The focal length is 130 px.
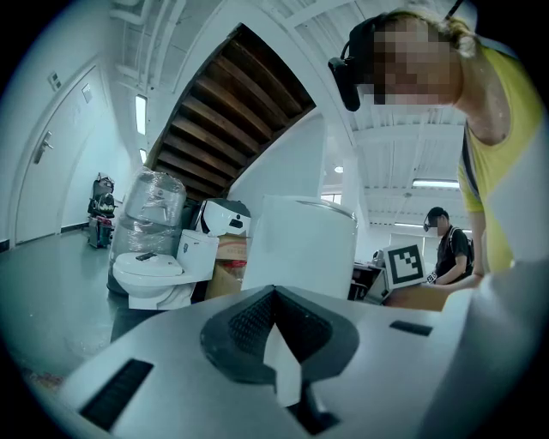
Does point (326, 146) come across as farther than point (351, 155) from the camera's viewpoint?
No

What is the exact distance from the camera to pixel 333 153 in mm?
2211

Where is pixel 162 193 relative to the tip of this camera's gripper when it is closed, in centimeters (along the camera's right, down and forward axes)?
(-95.2, -28.7, 78.7)

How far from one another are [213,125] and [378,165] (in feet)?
9.663

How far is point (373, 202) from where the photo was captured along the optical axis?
344.6 centimetres

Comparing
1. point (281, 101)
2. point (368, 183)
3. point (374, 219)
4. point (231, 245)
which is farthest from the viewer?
point (374, 219)

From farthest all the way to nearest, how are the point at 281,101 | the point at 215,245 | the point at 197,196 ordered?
1. the point at 197,196
2. the point at 281,101
3. the point at 215,245

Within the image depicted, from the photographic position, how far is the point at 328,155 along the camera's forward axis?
231.8 centimetres

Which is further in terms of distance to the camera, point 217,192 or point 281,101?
point 217,192

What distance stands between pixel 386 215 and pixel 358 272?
529.5cm

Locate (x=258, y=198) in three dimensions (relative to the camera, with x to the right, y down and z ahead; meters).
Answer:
(-0.205, -0.307, 1.765)

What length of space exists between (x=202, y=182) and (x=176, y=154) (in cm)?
63.2

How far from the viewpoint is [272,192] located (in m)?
1.615

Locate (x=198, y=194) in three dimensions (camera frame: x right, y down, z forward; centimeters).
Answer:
(-136.6, -48.6, 215.7)

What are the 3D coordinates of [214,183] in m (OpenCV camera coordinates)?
(-0.985, -0.635, 2.031)

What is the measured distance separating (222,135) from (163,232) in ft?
4.618

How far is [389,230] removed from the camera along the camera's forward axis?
13.539 feet

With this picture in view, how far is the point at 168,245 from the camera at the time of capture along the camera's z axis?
3.136 ft

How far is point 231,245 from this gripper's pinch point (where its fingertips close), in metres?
1.055

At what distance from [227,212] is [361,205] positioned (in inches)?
146.33

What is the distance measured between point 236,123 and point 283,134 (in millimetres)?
717

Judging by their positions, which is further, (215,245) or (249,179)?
(249,179)

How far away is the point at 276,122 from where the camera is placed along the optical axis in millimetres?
1491

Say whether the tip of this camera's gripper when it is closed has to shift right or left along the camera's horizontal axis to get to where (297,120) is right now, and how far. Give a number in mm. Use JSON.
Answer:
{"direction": "right", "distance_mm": 307}

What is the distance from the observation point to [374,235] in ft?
14.719

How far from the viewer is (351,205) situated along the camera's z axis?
1.737 metres

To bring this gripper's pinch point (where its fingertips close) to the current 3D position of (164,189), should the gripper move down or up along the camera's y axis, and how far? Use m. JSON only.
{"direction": "up", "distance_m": 0.327}
